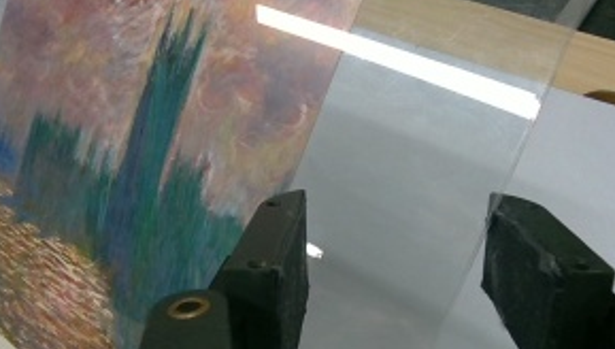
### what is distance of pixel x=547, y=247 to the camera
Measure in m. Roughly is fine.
0.07 metres.

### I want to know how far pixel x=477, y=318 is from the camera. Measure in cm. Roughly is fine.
23 centimetres.

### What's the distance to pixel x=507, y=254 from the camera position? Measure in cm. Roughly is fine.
8 centimetres.

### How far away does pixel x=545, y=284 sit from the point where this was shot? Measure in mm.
69 millimetres.

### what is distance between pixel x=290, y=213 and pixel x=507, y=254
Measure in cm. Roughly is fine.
4 centimetres.

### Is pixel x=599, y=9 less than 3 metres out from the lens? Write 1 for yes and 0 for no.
1

